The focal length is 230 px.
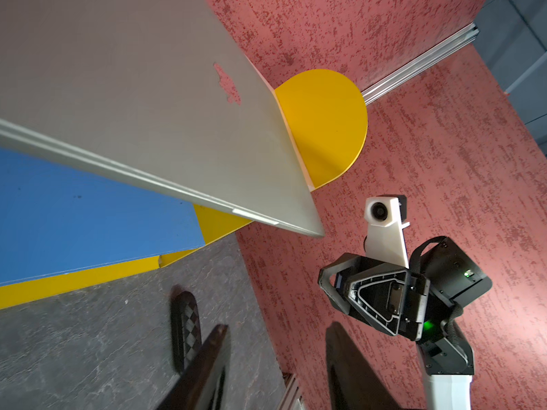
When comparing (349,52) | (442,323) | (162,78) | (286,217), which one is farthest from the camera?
(349,52)

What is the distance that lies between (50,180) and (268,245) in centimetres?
69.4

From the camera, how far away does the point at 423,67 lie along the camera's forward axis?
0.71 meters

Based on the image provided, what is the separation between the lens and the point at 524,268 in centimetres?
61.2

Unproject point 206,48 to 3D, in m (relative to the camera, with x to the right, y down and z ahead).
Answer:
(-0.052, -0.113, 0.178)

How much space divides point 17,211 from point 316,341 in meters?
0.85

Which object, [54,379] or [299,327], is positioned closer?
[54,379]

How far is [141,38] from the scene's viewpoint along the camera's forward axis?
110mm

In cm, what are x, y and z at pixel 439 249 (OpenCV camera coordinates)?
(22.3, 5.7, 30.5)

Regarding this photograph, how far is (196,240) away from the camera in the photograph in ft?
1.62

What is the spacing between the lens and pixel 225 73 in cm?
19.7

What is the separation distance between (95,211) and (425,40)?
2.801 feet

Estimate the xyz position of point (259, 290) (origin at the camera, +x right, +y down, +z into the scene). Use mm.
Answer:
(-55, 319, 925)

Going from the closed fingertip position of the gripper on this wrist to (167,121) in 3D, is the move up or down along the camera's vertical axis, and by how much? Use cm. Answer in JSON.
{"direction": "up", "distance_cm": 8.4}

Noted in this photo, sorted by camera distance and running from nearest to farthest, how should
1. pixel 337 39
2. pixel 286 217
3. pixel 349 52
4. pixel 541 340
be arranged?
pixel 286 217 < pixel 337 39 < pixel 349 52 < pixel 541 340

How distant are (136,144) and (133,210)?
1.187 feet

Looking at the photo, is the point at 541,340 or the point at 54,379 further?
the point at 541,340

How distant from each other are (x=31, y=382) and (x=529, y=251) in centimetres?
106.7

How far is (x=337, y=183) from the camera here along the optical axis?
2.678ft

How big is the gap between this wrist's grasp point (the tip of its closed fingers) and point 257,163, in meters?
0.12

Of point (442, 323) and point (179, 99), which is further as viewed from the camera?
point (442, 323)

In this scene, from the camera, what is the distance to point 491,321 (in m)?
0.64

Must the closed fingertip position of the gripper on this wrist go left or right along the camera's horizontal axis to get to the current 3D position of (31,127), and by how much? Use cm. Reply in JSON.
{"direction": "left", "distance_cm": 5.9}

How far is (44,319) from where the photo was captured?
0.36 meters

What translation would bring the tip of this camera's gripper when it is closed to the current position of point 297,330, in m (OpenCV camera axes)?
(0.089, 0.388, 0.760)

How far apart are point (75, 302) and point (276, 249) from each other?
0.61m

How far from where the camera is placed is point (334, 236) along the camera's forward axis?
815 millimetres
